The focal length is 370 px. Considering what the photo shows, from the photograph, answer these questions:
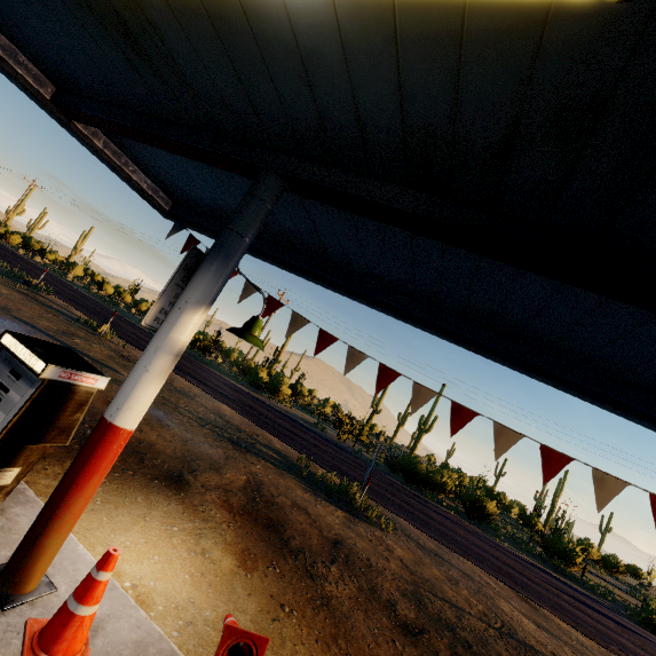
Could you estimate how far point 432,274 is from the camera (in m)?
4.06

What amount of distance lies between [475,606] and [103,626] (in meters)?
7.82

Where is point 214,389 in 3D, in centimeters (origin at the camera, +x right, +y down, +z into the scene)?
(-517, 280, 1659)

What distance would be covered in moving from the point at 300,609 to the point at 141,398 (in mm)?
3692

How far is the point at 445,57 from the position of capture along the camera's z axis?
5.84 feet

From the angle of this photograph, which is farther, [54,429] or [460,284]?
[460,284]

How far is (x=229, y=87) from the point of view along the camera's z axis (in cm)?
282

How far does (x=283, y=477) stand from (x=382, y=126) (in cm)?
887

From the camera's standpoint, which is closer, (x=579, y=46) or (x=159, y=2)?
(x=579, y=46)

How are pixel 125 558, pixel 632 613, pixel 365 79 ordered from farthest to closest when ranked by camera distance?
pixel 632 613 → pixel 125 558 → pixel 365 79

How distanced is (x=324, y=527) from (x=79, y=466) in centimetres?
600

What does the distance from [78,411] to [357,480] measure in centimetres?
1211

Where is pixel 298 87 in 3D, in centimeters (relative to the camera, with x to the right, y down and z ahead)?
(-21, -164, 245)

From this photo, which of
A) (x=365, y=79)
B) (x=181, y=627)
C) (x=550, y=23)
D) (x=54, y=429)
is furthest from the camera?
(x=181, y=627)

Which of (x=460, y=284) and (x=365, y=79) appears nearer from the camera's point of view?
(x=365, y=79)

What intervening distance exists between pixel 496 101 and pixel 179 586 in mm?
5136

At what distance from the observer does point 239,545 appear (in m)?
5.34

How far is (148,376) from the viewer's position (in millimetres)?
2957

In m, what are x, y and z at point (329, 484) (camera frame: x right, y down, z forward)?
(0.02, 4.38, 10.35)

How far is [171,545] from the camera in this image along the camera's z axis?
4.55m

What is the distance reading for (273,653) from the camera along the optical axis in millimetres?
3803

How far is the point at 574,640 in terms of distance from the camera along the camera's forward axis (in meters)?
9.15

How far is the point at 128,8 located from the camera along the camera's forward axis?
2562 millimetres
